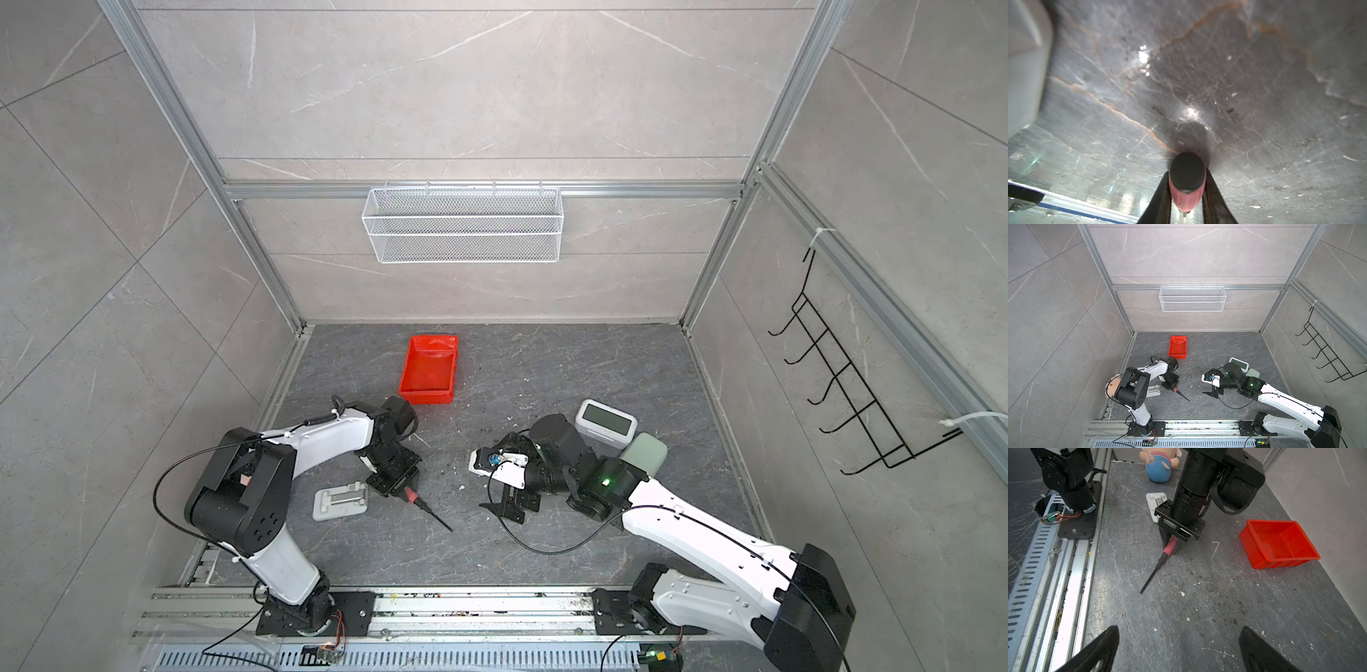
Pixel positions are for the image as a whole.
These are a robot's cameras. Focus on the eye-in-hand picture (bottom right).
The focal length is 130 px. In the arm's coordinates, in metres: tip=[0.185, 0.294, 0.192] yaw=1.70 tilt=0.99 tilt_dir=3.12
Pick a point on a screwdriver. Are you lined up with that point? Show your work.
Screwdriver: at (1156, 566)
Spot straight below the gripper: (1158, 632)
Offset right in the image ≈ -0.016 m
Offset up in the image ≈ 0.135 m
Image right, in the arm's axes = (cos(yaw), sin(yaw)) = (cos(1.70), sin(1.70)) = (-0.129, 0.992)
Image up, in the arm's axes = (-sin(yaw), cos(yaw)) = (-0.992, -0.129)
Move = offset right * image right + offset up * image up = -0.016 * (-0.129, 0.992) + 0.135 * (-0.992, -0.129) = (-0.132, -0.033) m
New position = tip + move = (0.185, 0.294) + (-0.132, -0.033) = (0.053, 0.261) m
Distance to move = sqrt((-0.132)^2 + (-0.033)^2) = 0.136 m
Lined up (within 0.02 m)? 0.136 >= 0.02, so no
